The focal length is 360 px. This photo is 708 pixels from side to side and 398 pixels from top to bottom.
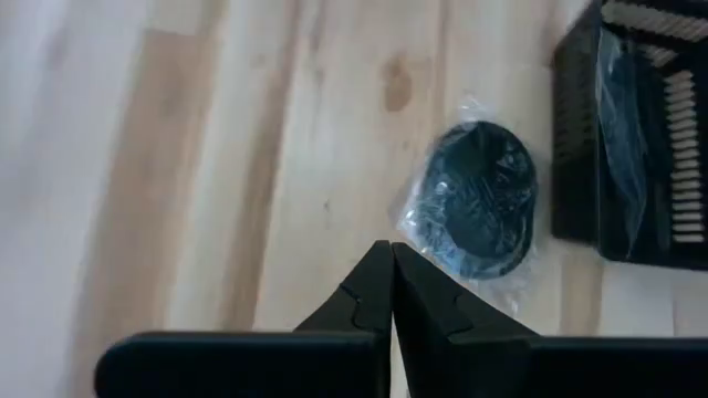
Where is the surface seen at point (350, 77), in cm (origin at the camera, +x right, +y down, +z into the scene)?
(-0.4, -7.9, 22.7)

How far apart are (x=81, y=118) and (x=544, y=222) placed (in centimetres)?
28.7

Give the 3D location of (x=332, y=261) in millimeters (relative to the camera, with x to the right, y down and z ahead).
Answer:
(-14, 35, 210)

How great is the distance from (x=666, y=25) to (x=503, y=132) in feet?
0.38

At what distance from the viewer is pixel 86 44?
205 millimetres

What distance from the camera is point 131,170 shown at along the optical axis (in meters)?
0.20

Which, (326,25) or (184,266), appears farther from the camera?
(326,25)

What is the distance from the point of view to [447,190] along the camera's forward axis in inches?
8.47

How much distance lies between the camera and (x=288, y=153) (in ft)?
0.70

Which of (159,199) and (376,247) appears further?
(159,199)

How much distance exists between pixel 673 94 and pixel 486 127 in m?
0.14

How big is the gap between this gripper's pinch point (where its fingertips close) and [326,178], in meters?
0.12

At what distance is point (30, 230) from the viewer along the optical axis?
0.615 feet

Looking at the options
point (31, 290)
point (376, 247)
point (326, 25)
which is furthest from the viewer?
point (326, 25)

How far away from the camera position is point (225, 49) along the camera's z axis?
0.22 m

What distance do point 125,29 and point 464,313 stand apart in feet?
0.81

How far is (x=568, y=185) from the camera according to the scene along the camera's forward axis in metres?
0.21

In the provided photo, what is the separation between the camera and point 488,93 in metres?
0.24

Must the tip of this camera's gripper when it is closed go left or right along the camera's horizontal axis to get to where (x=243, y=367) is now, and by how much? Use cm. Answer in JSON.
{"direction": "left", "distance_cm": 2.1}

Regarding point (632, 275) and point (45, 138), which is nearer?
point (45, 138)

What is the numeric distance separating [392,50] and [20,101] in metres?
0.22

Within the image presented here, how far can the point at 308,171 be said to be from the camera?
0.21m

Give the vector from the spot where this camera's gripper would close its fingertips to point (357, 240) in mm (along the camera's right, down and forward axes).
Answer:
(-9, 4, 105)

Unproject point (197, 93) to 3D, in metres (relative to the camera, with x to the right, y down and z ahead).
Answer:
(-0.094, -0.064, 0.211)

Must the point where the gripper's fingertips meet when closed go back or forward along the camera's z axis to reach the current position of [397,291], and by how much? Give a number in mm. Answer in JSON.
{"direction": "back", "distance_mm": 24}

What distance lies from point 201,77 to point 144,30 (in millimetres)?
44

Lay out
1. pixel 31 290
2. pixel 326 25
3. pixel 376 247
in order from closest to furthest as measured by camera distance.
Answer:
pixel 376 247, pixel 31 290, pixel 326 25
